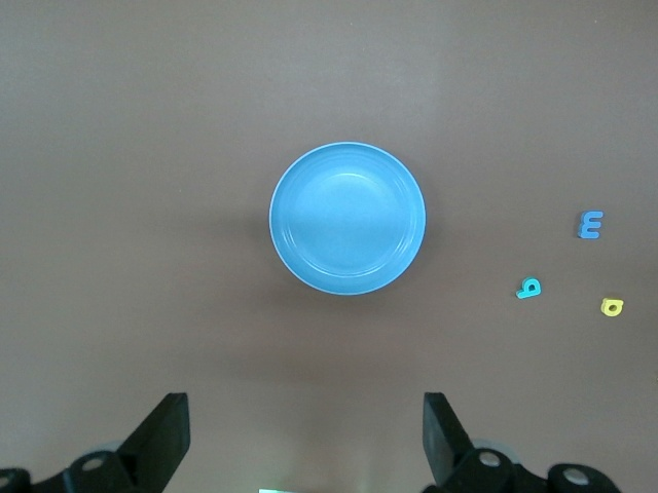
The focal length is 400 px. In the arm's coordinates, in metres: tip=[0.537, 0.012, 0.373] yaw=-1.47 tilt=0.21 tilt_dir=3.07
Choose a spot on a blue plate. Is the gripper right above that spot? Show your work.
Blue plate: at (348, 207)
Where the gripper would land: (333, 216)
Error right in the picture ≈ 0.018 m
Error up in the picture ≈ 0.011 m
Picture right, in the arm's axes = (cos(yaw), sin(yaw)) = (cos(-1.47), sin(-1.47)) = (0.101, -0.995)
Picture up, in the arm's axes = (-sin(yaw), cos(yaw)) = (0.995, 0.101)
Move = error right × picture right + error up × picture up = 0.018 × (0.101, -0.995) + 0.011 × (0.995, 0.101) = (0.013, -0.017) m
Target = tip + move = (0.537, 0.012) + (0.013, -0.017) = (0.550, -0.005) m
Length of the move = √(0.013² + (-0.017)²) = 0.021 m
Lined up (within 0.02 m)? 0.021 ≥ 0.02, so no
